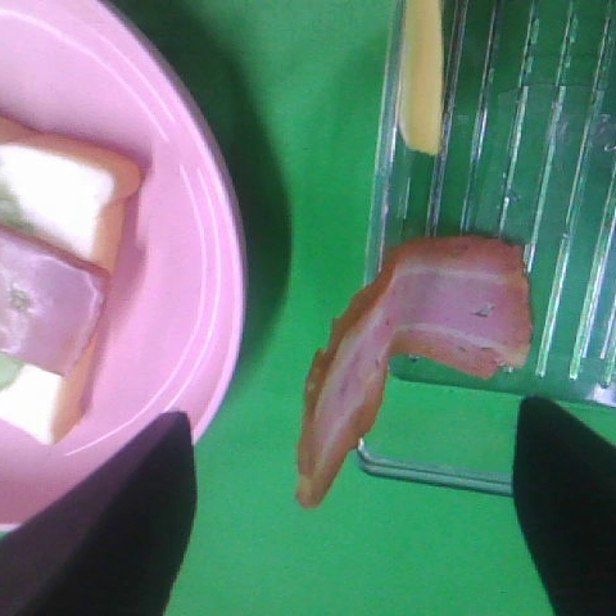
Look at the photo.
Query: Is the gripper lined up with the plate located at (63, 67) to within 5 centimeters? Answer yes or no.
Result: no
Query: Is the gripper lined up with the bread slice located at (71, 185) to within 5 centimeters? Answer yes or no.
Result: no
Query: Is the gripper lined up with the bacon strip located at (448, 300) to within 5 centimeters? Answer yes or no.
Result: yes
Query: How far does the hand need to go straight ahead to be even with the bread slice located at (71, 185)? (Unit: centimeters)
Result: 9.9 centimeters
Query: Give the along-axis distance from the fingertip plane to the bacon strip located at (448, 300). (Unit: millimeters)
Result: 96 millimeters
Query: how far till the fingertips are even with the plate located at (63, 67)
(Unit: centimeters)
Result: 12.1 centimeters
